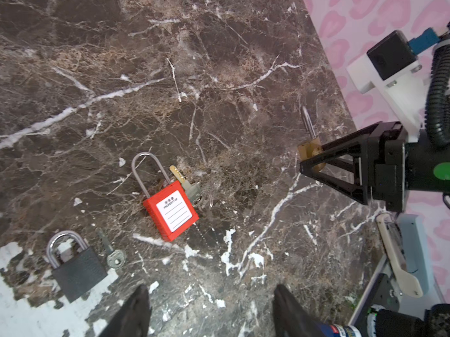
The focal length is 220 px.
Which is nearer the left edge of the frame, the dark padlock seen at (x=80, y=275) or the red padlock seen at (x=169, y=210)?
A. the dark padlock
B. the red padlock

A.

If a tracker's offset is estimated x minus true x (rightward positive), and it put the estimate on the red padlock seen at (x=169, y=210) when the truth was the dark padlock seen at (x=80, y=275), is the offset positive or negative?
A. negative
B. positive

B.

